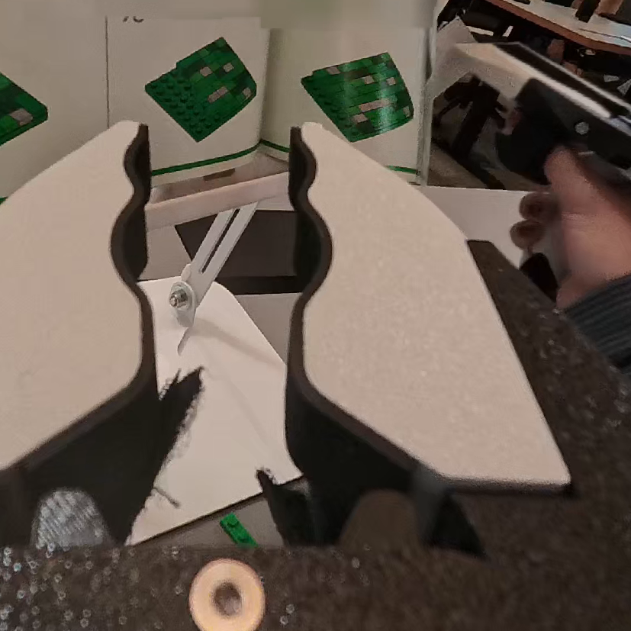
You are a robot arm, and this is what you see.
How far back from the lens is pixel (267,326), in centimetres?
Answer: 46.2 centimetres
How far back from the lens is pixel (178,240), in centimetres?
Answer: 49.9 centimetres
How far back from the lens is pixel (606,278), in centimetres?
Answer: 32.8 centimetres
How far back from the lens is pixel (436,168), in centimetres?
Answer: 284.4 centimetres
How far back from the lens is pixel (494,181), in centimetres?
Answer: 291.1 centimetres
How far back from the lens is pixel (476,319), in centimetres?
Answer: 8.7 centimetres
